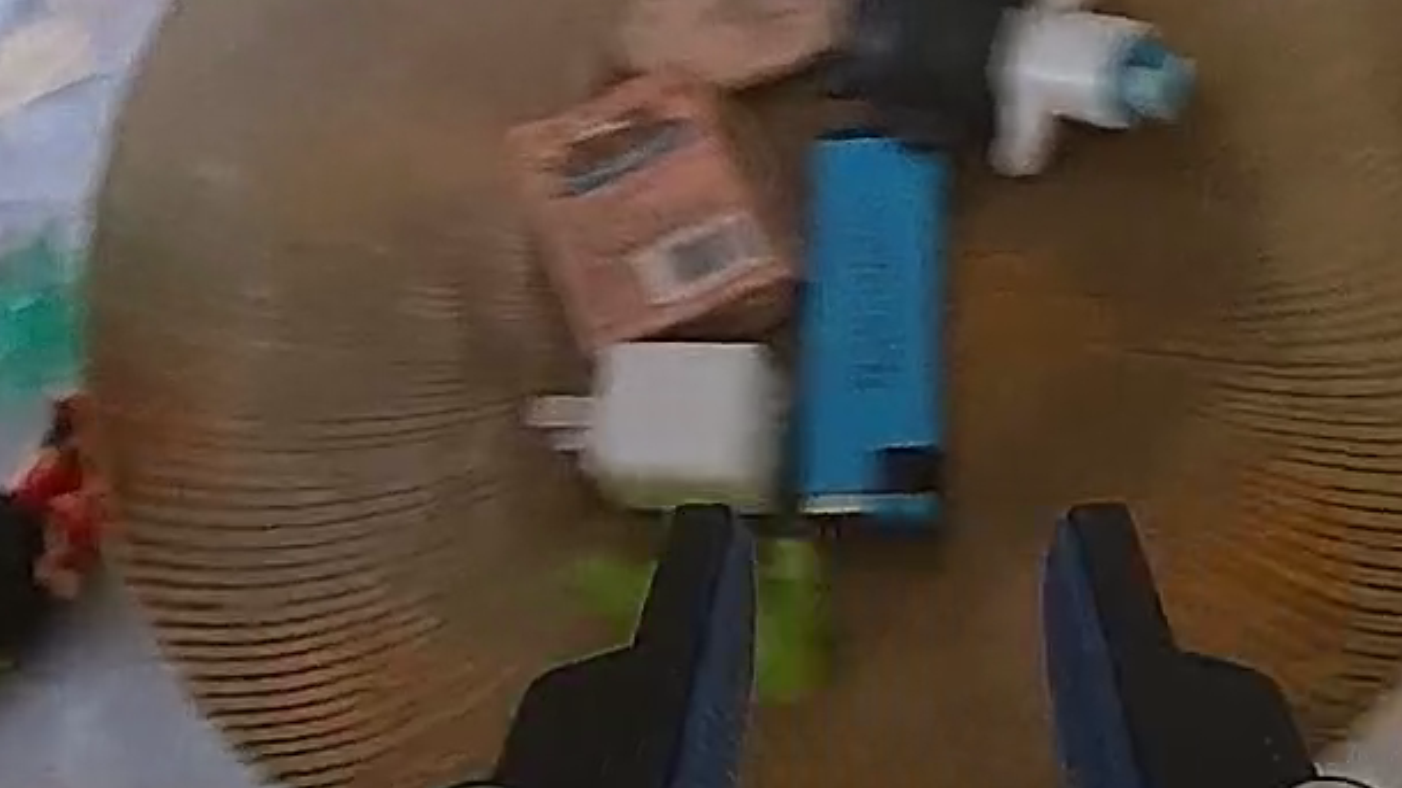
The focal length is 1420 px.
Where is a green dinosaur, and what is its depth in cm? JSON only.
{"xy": [791, 605], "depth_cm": 24.6}
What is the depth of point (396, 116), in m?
0.30
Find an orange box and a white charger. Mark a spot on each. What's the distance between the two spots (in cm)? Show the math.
Orange box: pixel (642, 203), depth ≈ 27.6 cm
White charger: pixel (688, 421), depth ≈ 24.8 cm
Offset in the image plane ≈ 4.0 cm
Depth offset = 27.6 - 24.8 = 2.8 cm
Straight-line distance = √(offset in the image plane² + depth offset²) = √(4.0² + 2.8²) = 4.9 cm
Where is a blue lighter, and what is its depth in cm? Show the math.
Location: (872, 318)
Edges: (796, 330), (945, 334)
Size in the image = √((945 - 796)² + (334 - 330)²) = 149 px
True size ≈ 2.8 cm
Distance from the camera = focal length · true size / size in the image = 1420 · 2.8 / 149 = 26.7 cm
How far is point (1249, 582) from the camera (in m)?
0.22
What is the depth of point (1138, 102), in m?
0.26
